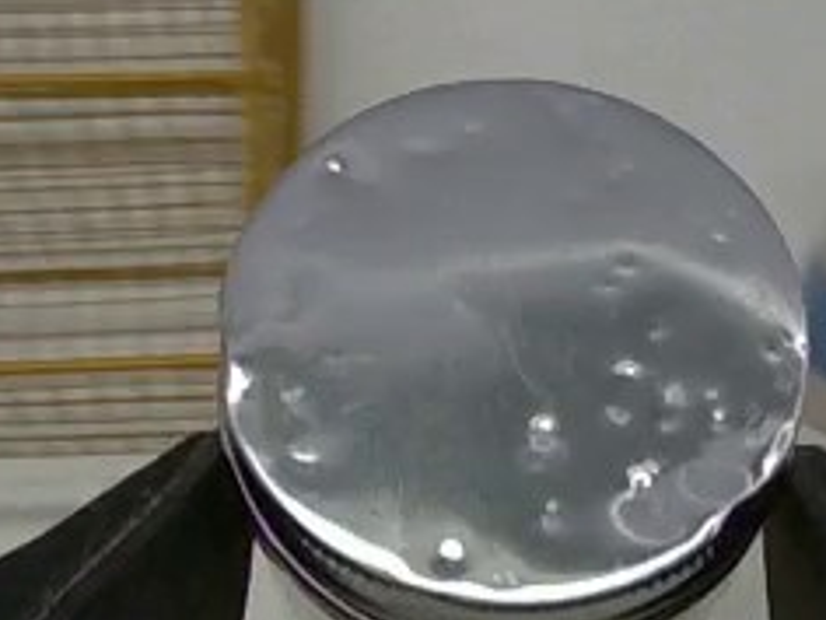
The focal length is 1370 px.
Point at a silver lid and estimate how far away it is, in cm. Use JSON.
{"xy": [519, 355], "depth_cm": 12.7}
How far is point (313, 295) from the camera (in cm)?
13.0
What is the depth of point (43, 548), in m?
0.109
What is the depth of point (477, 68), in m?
0.576
